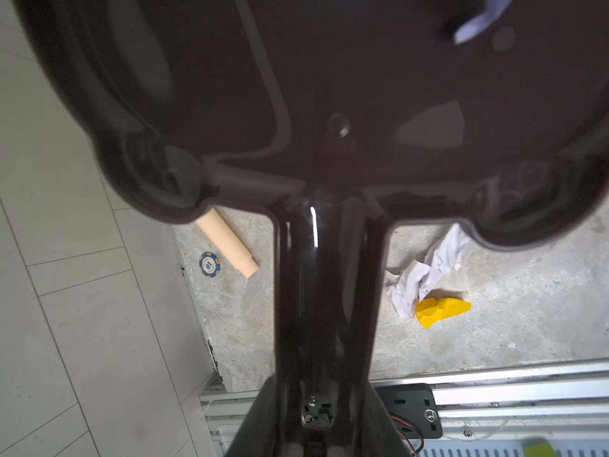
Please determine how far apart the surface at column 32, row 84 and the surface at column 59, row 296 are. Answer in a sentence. Between the surface at column 32, row 84 and the surface at column 59, row 296, the distance is 28.7 cm.
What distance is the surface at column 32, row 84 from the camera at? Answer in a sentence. The camera sees the surface at column 32, row 84 at a depth of 39.1 cm.
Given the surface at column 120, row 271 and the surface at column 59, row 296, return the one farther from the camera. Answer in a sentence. Between the surface at column 120, row 271 and the surface at column 59, row 296, the more distant from the lens is the surface at column 120, row 271.
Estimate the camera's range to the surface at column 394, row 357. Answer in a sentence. The camera depth at the surface at column 394, row 357 is 34.6 cm.
